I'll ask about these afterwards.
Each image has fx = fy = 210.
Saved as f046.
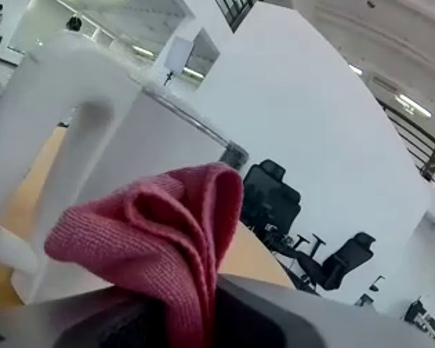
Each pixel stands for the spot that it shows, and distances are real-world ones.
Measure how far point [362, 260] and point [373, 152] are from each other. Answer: About 4.8 feet.
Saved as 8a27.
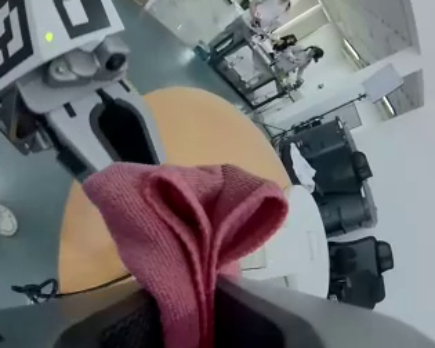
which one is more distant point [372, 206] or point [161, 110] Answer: Point [372, 206].
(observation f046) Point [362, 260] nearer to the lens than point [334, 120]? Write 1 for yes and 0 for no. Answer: 1
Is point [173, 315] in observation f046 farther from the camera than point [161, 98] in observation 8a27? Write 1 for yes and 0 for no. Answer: 0
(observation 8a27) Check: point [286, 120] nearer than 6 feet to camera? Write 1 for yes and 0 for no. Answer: 0
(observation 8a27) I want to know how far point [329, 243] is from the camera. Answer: About 7.6 feet.
